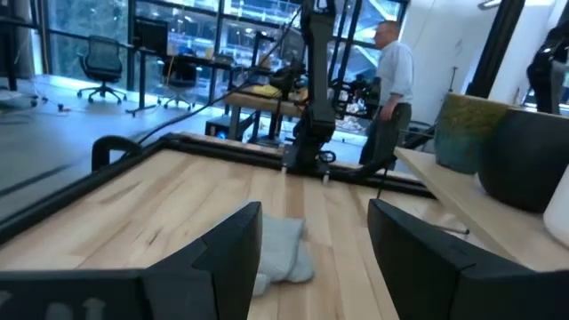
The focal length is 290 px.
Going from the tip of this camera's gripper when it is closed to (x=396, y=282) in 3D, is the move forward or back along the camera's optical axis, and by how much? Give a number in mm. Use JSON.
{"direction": "back", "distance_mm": 26}

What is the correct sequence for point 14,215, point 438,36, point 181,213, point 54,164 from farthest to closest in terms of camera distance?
point 438,36 > point 54,164 > point 181,213 > point 14,215

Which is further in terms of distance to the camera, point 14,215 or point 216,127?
point 216,127

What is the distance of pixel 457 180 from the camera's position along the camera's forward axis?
40.7 cm

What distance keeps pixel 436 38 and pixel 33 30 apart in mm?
5092

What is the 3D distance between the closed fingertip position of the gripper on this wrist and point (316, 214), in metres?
0.443

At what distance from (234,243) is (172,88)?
4.090 metres

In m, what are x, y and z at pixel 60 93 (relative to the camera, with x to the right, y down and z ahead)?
(-2.928, -0.888, 3.665)

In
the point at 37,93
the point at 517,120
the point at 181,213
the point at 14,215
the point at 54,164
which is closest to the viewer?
the point at 517,120

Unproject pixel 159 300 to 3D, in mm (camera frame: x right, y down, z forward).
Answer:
(-17, 19, 39)

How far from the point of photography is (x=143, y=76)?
3667 mm

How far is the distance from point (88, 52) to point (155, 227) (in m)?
4.101

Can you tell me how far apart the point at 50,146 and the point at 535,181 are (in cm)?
298.1

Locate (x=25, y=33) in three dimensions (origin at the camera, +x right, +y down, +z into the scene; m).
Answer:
(-3.026, -1.494, 3.296)

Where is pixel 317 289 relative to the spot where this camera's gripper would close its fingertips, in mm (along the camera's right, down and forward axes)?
(28, 139, 249)

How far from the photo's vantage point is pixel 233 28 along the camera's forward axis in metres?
3.810

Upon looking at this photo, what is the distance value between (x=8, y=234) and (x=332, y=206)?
49.3 centimetres

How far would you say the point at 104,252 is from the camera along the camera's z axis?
0.347 metres

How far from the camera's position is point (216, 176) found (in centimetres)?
61.8

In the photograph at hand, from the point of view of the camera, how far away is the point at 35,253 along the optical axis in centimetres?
32.3

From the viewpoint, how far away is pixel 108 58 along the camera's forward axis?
359.7 centimetres

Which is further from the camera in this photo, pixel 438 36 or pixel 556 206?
pixel 438 36

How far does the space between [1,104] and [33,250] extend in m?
3.497

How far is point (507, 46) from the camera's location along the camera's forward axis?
2.034ft

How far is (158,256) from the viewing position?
1.174 feet

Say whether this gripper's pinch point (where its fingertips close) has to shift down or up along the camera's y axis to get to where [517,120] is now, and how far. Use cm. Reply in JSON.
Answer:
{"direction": "up", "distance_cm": 6.7}

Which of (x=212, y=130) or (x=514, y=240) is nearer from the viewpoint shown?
(x=514, y=240)
